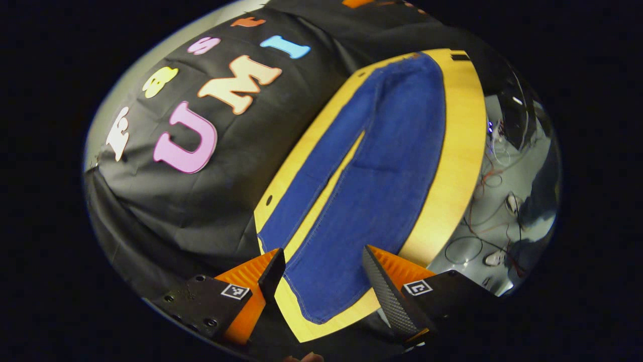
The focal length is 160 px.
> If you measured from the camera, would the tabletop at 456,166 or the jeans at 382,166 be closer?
tabletop
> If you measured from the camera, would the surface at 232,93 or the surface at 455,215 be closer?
surface at 455,215
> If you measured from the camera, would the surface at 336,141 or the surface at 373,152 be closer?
surface at 373,152
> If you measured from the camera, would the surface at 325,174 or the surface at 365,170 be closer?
surface at 365,170
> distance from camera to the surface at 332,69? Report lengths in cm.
77.0
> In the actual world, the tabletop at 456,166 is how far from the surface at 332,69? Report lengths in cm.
100.9
